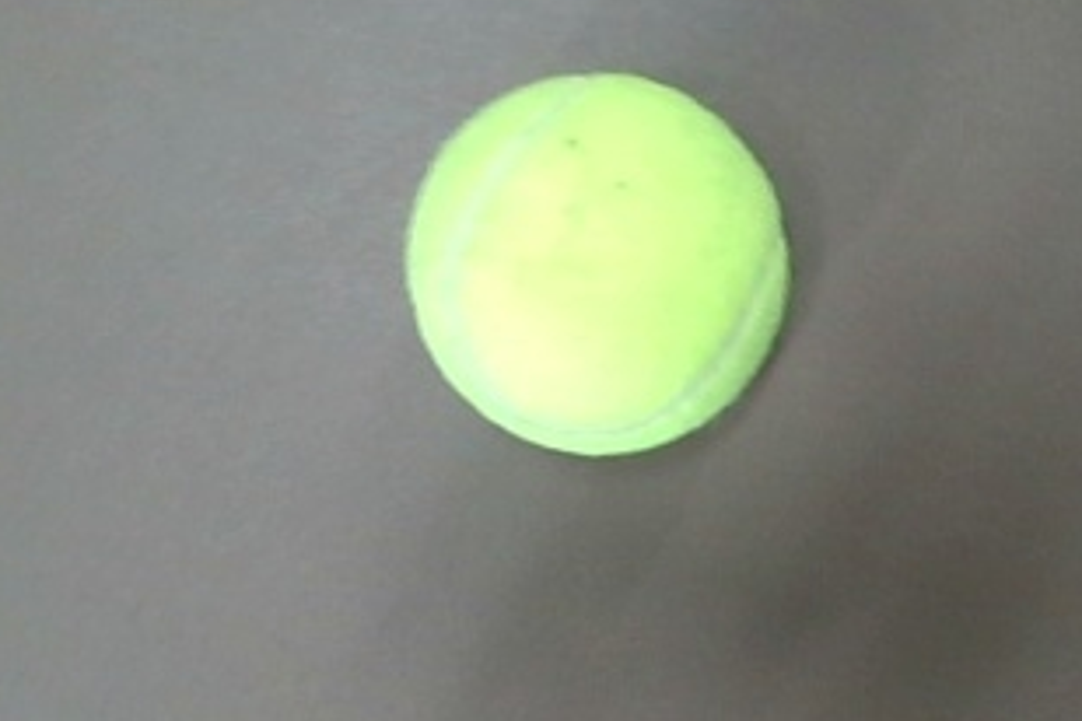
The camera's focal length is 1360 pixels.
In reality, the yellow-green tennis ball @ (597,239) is 6.4 centimeters wide.
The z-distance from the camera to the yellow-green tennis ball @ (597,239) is 22.1 centimeters.
